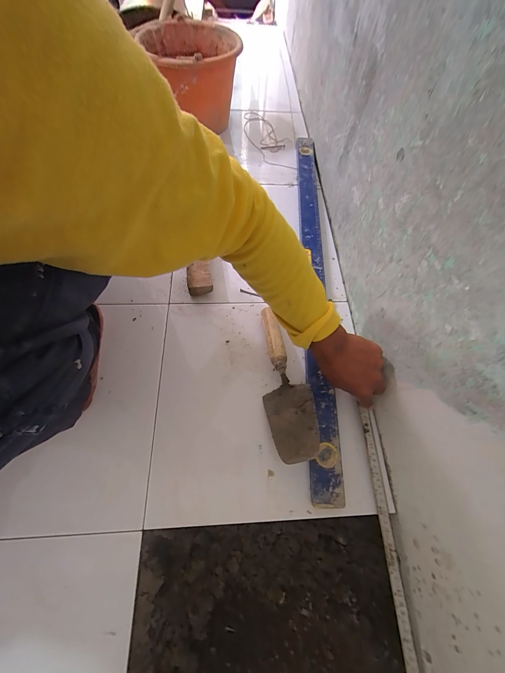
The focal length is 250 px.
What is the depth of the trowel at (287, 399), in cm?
45.7
